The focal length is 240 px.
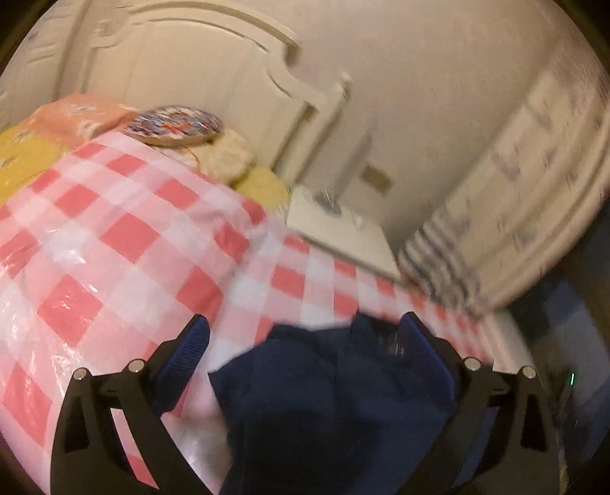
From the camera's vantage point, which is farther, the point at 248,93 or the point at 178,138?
the point at 248,93

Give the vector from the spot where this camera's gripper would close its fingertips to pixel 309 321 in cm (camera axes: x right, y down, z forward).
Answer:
(0.7, 6.9, 20.8)

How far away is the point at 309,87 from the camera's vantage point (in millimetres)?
804

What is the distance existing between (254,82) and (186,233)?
0.869 m

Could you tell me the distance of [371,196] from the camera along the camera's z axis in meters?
1.149

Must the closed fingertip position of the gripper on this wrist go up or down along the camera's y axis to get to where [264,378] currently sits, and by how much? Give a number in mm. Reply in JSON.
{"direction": "down", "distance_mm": 89}

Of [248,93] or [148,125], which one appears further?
[248,93]

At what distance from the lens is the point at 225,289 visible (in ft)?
0.970

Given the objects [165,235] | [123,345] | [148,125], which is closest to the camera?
[123,345]

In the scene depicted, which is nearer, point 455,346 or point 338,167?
point 455,346

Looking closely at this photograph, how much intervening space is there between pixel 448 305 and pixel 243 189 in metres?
0.932

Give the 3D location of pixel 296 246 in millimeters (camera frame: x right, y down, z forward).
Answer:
(-15, -9, 458)

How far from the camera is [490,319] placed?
2.018 feet

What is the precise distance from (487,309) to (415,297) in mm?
350

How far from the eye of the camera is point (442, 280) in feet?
2.890

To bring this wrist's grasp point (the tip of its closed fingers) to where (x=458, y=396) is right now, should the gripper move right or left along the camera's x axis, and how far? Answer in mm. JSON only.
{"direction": "right", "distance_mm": 51}

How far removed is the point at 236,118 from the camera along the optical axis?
0.901 m

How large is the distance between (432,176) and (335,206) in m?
0.551

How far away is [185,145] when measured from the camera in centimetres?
64.8

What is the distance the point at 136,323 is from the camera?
170mm

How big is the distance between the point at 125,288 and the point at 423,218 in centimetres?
134.0

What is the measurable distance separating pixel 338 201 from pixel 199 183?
89.5 centimetres

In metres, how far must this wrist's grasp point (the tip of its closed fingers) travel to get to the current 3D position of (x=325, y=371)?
0.146

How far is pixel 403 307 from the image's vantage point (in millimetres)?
496

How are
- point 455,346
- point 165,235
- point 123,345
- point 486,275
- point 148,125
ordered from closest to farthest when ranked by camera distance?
point 123,345
point 165,235
point 455,346
point 148,125
point 486,275

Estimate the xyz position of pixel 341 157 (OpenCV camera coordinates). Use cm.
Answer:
(17.4, -43.6, 103.7)

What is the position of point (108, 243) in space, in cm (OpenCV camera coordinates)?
(-21.2, -0.8, 19.0)
